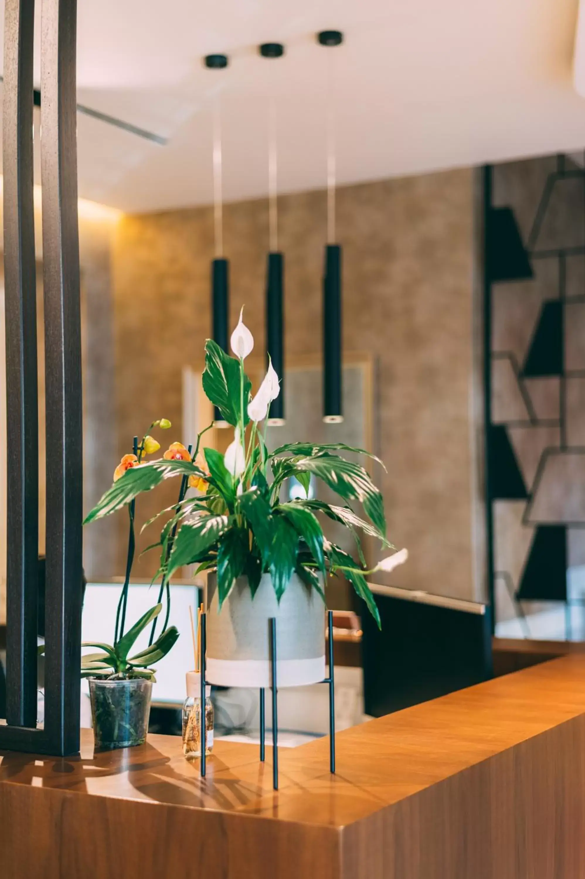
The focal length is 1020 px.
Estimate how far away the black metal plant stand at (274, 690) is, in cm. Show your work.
Edges: (274, 618), (274, 789)
True size ~ 24.0 cm
Apparent size = 789 - 618 = 171 px
Distance from the camera = focal length * true size / apparent size = 1020 * 24.0 / 171 = 143.2 cm
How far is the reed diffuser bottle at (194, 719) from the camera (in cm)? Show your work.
Edges: (197, 670), (196, 757)
True size ~ 13.6 cm
Apparent size = sqrt((197 - 196)**2 + (757 - 670)**2) = 87 px
Distance from the camera = focal length * true size / apparent size = 1020 * 13.6 / 87 = 159.4 cm
